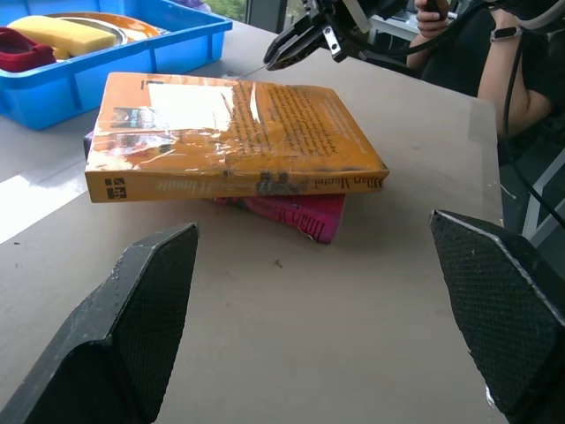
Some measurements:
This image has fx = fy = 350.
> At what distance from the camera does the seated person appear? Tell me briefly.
It's 0.792 m away.
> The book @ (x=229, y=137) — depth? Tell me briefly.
0.252 m from the camera.
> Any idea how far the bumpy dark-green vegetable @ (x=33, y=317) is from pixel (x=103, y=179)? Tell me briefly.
The camera can't see the bumpy dark-green vegetable from here.
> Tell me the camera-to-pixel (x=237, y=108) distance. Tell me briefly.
The camera is 0.289 m from pixel (x=237, y=108).
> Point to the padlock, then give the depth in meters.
I don't see a padlock.
